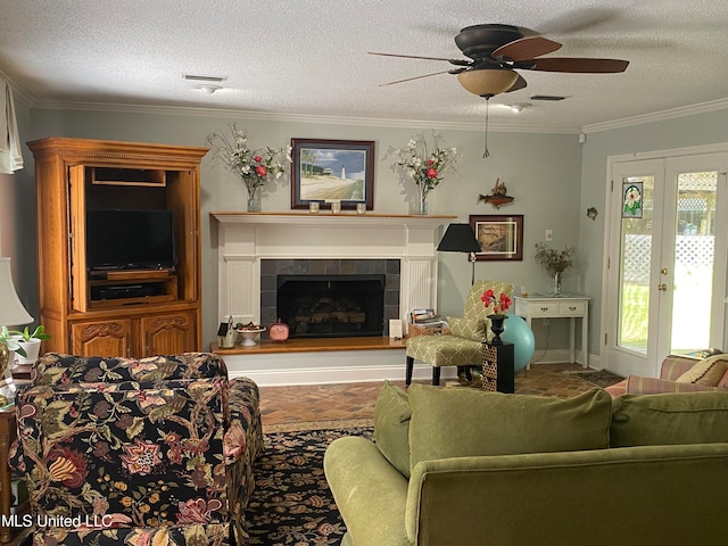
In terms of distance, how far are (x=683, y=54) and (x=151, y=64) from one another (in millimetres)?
3162

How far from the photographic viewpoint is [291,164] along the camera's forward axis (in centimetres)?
640

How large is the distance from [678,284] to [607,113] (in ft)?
5.35

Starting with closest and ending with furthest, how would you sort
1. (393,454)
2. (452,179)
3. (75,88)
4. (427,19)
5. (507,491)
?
(507,491) < (393,454) < (427,19) < (75,88) < (452,179)

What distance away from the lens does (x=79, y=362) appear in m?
2.77

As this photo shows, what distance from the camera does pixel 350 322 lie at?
684 centimetres

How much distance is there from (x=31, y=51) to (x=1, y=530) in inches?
103

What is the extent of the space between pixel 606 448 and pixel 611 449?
0.25ft

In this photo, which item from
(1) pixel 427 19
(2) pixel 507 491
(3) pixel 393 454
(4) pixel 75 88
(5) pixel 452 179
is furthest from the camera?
(5) pixel 452 179

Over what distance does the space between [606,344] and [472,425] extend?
205 inches

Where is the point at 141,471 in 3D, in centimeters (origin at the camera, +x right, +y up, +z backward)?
(-83, -74, -256)

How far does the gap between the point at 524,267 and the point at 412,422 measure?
17.0 ft

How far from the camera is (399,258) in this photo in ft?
22.1

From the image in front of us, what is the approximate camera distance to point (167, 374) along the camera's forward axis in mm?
2814

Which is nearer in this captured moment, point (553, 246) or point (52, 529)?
point (52, 529)

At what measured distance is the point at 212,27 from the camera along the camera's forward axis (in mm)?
3443

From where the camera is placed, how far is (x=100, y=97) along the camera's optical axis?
555 centimetres

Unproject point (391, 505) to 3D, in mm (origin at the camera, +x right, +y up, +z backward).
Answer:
(86, -716, -2115)

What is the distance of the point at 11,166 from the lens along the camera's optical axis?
14.7ft

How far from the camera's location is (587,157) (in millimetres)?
7113

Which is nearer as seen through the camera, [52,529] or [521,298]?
[52,529]

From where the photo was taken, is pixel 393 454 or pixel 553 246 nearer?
pixel 393 454

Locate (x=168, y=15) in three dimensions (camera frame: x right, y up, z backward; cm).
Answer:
(-92, 122, -325)
